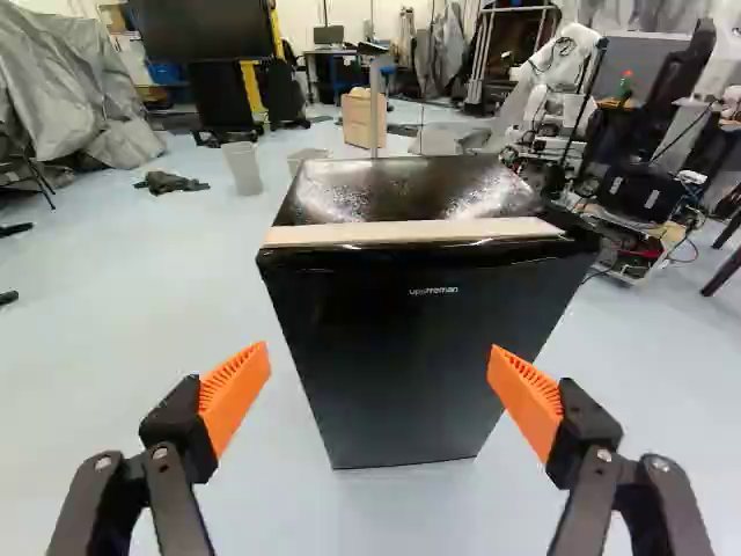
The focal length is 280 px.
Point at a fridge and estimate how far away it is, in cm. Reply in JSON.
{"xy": [400, 359], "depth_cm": 50.7}
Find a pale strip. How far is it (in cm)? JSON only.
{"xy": [411, 232], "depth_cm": 40.1}
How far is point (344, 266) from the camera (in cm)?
37.1
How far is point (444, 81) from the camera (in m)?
6.819
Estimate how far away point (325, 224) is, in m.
0.421
